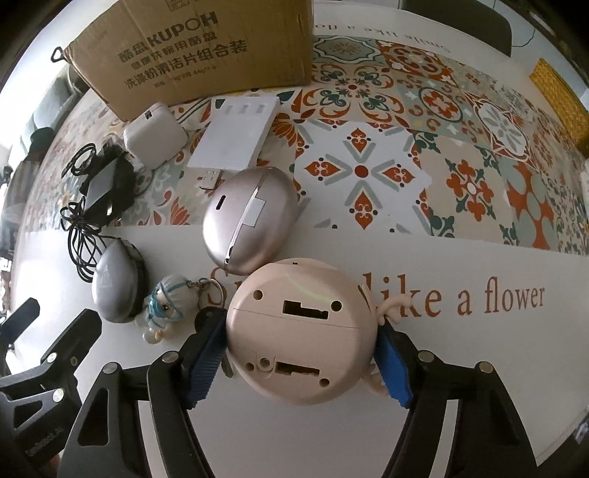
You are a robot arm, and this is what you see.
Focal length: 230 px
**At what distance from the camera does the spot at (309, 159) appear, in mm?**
Roughly 148 mm.

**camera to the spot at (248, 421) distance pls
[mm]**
Roughly 112 mm from the viewpoint.

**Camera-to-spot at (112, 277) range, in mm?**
It's 112 mm away.

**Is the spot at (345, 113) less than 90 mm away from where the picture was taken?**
No.

